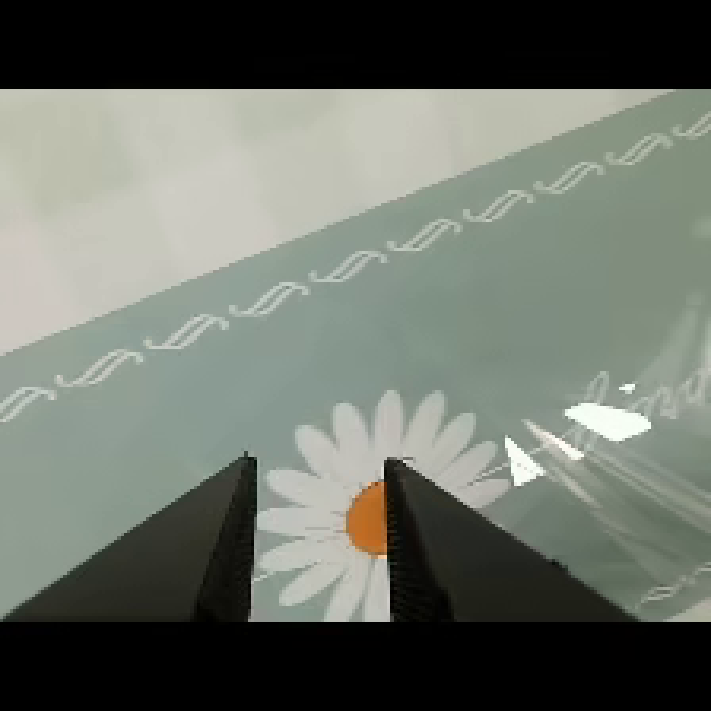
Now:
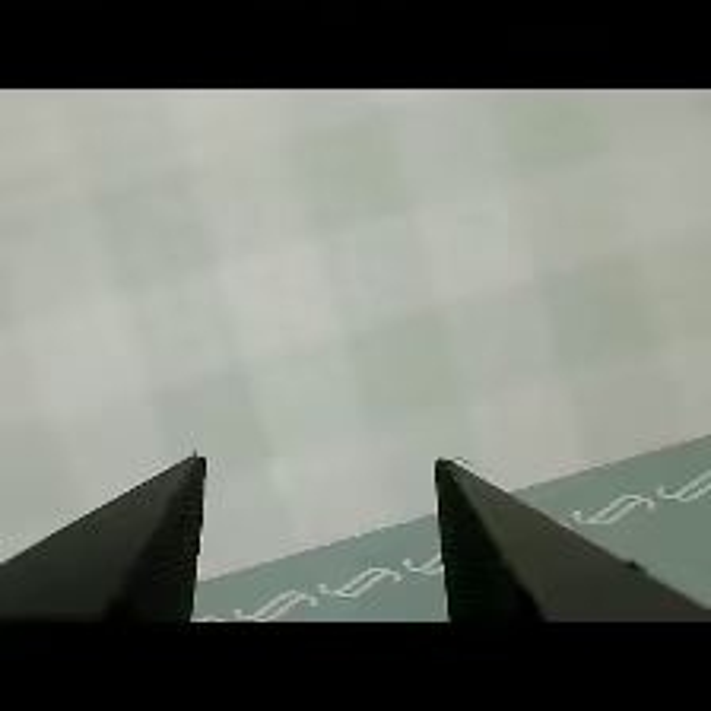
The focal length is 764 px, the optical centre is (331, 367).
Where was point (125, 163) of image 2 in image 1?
out of view
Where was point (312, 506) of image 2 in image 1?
[384, 160]
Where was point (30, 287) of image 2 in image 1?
out of view
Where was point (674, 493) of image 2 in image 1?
[689, 133]
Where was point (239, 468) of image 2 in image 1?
[312, 123]
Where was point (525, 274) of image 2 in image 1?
out of view
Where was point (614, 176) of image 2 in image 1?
out of view
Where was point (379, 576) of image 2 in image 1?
[445, 228]
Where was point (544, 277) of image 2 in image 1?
out of view
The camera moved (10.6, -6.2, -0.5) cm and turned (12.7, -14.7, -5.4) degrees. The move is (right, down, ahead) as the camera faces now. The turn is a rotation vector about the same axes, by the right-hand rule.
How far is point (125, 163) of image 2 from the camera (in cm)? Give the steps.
In image 1: out of view, so can't triangulate
Estimated depth ≈ 28.0 cm
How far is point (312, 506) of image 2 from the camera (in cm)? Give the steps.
In image 1: (384, 160)
Lens distortion: small
Corrected for the turn = (384, 160) rotated by (-12.7, 14.7, 5.4) degrees = (596, 344)
Disparity in x = 596 − 312 = 284 px
Pixels from centre = 596 − 331 = 265 px
Depth = (focal length × move right − pixels from centre × move ahead) ÷ disparity = (764 × 10.6 − 265 × (-0.5)) ÷ 284 = (8098.4 − (-132.5)) ÷ 284 = 8230.9 ÷ 284 = 29.0 cm
